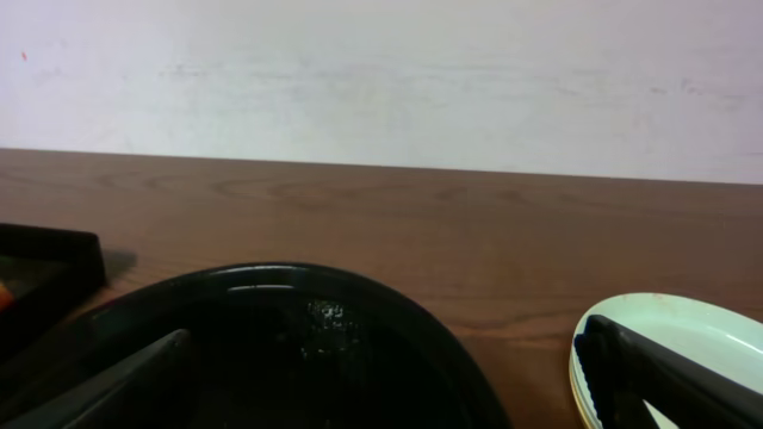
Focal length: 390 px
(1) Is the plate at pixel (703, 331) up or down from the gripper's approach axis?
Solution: Down.
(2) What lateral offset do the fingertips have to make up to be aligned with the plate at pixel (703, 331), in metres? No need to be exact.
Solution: 0.26m to the right.
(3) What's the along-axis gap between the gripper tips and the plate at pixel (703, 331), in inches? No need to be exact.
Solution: 7in.
